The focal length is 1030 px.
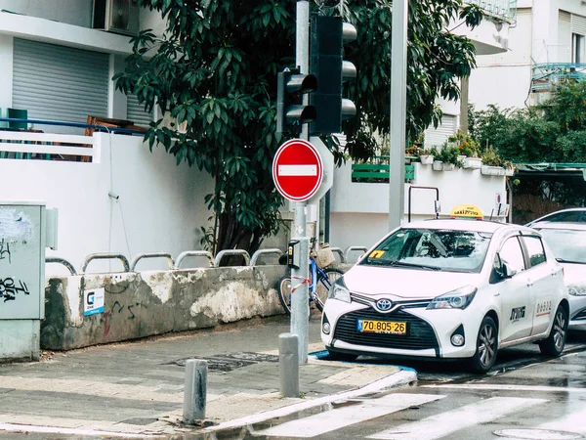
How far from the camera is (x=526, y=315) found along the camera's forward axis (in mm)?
12680

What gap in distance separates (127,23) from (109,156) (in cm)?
318

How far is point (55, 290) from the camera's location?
12.0 m

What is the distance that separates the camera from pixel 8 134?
14.7m

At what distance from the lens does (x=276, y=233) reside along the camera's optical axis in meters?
18.3

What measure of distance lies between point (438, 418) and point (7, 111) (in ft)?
33.0

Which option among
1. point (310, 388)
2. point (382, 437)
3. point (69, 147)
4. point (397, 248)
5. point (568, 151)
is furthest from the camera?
point (568, 151)

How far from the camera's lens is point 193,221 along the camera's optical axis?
58.9 ft

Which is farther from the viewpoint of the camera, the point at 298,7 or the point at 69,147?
the point at 69,147

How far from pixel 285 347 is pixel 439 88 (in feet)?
34.8

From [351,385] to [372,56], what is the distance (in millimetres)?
7606

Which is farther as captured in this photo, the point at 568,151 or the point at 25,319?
the point at 568,151

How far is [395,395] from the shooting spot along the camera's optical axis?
10133 millimetres

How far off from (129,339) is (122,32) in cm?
693

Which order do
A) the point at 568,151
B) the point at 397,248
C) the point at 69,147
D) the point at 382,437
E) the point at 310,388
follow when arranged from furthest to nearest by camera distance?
the point at 568,151
the point at 69,147
the point at 397,248
the point at 310,388
the point at 382,437

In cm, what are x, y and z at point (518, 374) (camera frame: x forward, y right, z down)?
(1172, 257, 175)

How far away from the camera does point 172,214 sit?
1742cm

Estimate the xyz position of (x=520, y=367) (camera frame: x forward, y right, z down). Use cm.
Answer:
(1238, 274, 177)

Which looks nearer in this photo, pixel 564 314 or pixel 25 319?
pixel 25 319

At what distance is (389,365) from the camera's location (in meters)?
12.0

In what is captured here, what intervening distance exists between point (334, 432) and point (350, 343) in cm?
358

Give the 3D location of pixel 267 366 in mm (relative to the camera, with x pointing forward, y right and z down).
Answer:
(11570, -291, 1644)

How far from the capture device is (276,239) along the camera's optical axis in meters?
20.0
